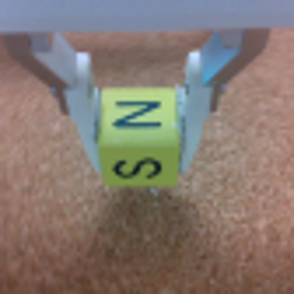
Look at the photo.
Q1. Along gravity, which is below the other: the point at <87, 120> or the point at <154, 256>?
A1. the point at <154, 256>

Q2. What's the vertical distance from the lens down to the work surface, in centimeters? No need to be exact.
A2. 18 cm

